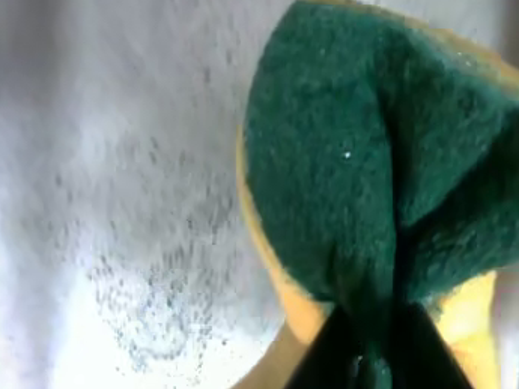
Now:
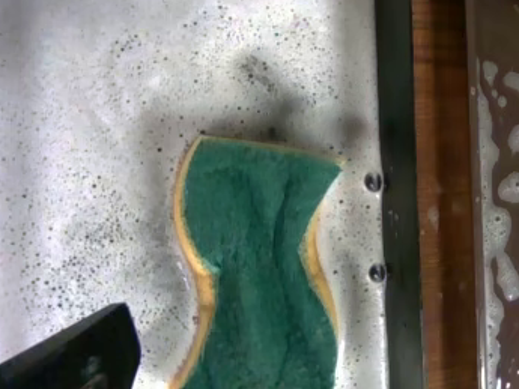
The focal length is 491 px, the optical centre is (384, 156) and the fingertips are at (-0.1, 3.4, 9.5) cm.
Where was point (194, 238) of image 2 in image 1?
[274, 241]
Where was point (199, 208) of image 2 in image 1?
[281, 178]
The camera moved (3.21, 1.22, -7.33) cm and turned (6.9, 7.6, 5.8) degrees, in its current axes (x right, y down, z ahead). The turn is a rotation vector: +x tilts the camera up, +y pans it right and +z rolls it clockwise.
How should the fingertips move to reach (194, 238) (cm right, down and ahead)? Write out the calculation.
In image 1: (274, 241)
Lens distortion: small
Without the rotation = (274, 241) rotated by (-6.9, -7.6, -5.8) degrees = (212, 323)
Parallax in y = 323 − 238 = 85 px
Pixels from centre = 323 − 156 = 167 px
Depth = (focal length × move down − pixels from centre × move ahead) / parallax = (491 × 1.22 − 167 × (-7.33)) / 85 = (599.02 − (-1224.11)) / 85 = 1823.13 / 85 = 21.4 cm
Right of the camera = (x − centre x) × depth / focal length = (194 − 384) × 21.4 / 491 = -8.3 cm
Down from the camera = (y − centre y) × depth / focal length = (238 − 156) × 21.4 / 491 = 3.6 cm
Offset = (right, down, depth) − fingertips = (-8.3, 3.6, 21.4) − (-0.1, 3.4, 9.5) = (-8.2, 0.2, 11.9) cm
Between the fingers? no
